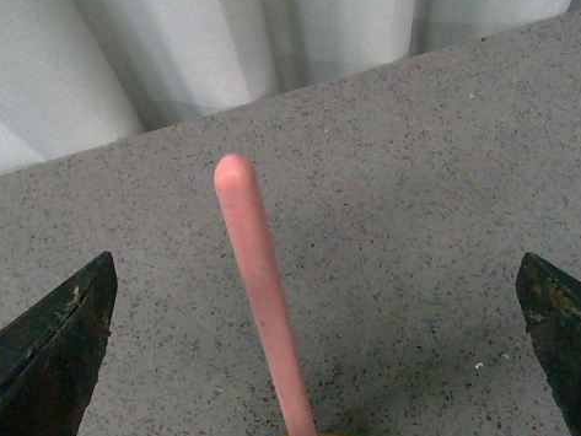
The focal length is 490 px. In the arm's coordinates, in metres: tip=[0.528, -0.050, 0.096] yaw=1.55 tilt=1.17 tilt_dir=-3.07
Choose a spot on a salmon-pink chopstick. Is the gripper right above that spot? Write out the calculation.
Salmon-pink chopstick: at (263, 299)
Going straight down, the gripper lands at: (354, 414)
Gap right in the picture ≈ -0.009 m
Gap up in the picture ≈ -0.005 m (as if seen from straight overhead; perspective puts the point's pixel above the landing spot)
Picture right, in the arm's axes = (cos(yaw), sin(yaw)) = (cos(1.55), sin(1.55)) = (0.021, 1.000)
Picture up, in the arm's axes = (-sin(yaw), cos(yaw)) = (-1.000, 0.021)
Move = gap right * picture right + gap up * picture up = -0.009 * (0.021, 1.000) + (-0.005) * (-1.000, 0.021) = (0.005, -0.009) m
New position = tip + move = (0.528, -0.050) + (0.005, -0.009) = (0.533, -0.059) m
Distance to move = sqrt(0.005^2 + (-0.009)^2) = 0.010 m
Lined up (within 0.02 m)? 0.010 < 0.02, so yes
